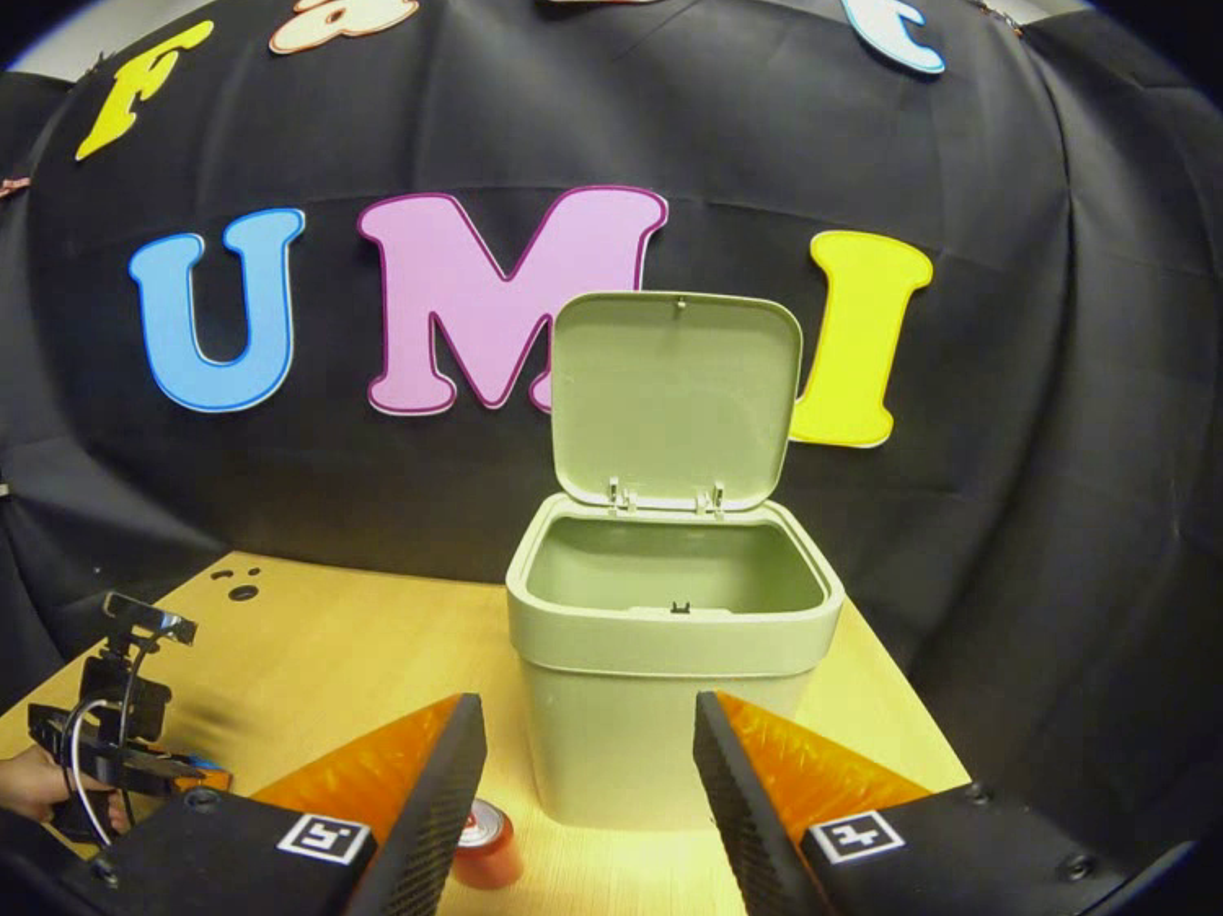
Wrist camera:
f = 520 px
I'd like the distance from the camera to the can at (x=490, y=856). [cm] 26.4cm
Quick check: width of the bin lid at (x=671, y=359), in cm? 19.3cm
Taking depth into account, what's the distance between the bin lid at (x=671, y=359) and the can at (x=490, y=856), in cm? 43.5cm
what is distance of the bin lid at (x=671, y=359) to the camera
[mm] 386mm
